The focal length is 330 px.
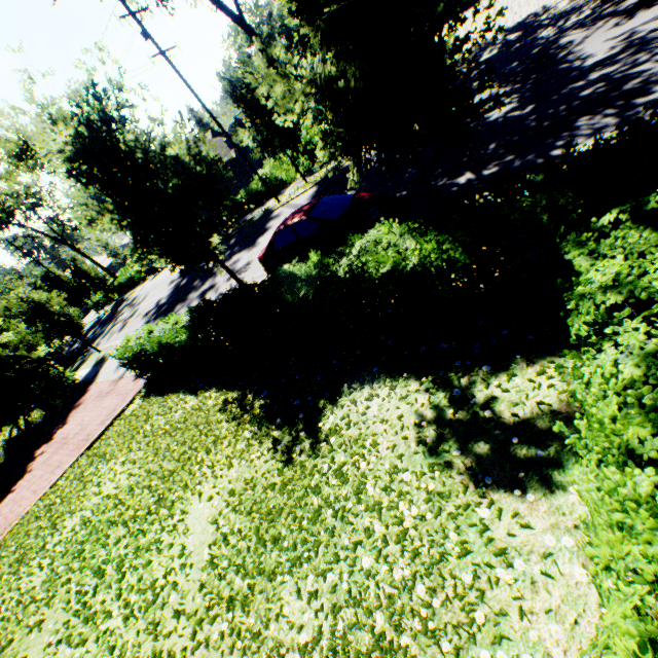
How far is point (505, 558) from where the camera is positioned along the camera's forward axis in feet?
9.16

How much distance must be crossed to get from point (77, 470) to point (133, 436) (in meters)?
2.31

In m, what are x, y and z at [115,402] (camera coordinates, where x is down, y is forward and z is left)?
(3.07, 13.76, 8.92)

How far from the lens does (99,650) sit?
4453mm

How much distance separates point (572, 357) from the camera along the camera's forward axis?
2.48 m

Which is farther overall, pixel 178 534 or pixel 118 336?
pixel 118 336

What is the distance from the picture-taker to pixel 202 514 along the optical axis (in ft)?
17.7

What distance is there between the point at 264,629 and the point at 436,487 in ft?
7.76

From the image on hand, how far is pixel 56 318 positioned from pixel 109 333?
21.0ft

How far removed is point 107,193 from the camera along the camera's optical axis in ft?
28.6

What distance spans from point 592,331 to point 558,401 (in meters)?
1.59

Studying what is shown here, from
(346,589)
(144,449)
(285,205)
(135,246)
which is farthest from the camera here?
(285,205)

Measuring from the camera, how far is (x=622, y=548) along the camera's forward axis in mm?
1504

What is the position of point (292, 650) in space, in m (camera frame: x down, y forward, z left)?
(3.13, 3.21, 0.36)

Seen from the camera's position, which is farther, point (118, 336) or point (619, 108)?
point (118, 336)

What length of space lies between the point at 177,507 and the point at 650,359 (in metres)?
6.71

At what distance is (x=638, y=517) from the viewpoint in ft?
4.89

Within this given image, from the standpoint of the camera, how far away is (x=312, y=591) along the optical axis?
136 inches

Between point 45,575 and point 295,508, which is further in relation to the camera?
point 45,575

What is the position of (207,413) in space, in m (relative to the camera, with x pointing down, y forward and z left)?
(2.06, 8.01, 2.97)

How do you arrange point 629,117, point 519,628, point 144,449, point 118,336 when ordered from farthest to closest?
point 118,336
point 144,449
point 629,117
point 519,628

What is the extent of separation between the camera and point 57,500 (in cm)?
919

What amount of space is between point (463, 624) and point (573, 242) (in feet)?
11.5
